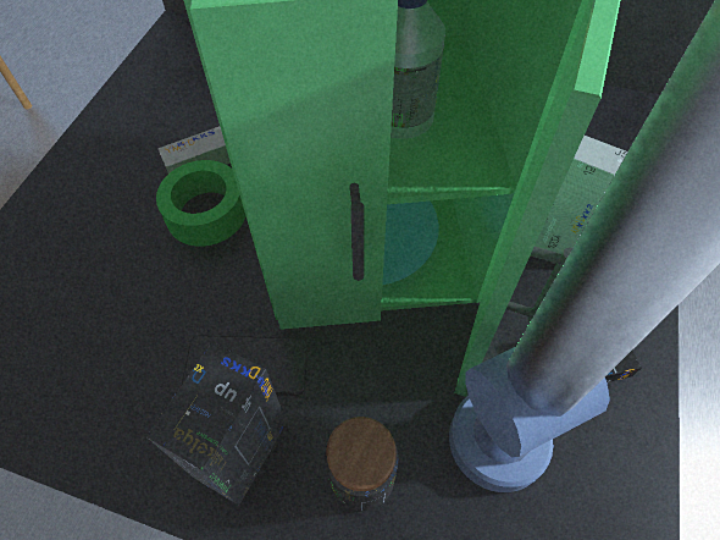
(1) how far apart the box near 221,422 and the jar near 361,463
In m, please.
Solution: roughly 0.131 meters
(2) how far apart pixel 437,286 and pixel 559,342
In m, please.
Solution: roughly 0.360 meters
(3) how far apart pixel 205,111 and pixel 92,262
In m, please.
Solution: roughly 0.313 meters
(4) how far apart pixel 305,307 and pixel 614,375
In m, please.
Solution: roughly 0.352 meters
(5) Taking pixel 559,342 as the closer one, how much farther is the box near 221,422? In m, please.
Solution: roughly 0.117 meters
(6) Could you estimate how far the jar near 361,463 is from the camera? In m, please.
Solution: roughly 0.506 meters
(7) How far into the scene is pixel 614,375, counting from the camera? In m, please.
Solution: roughly 0.636 meters
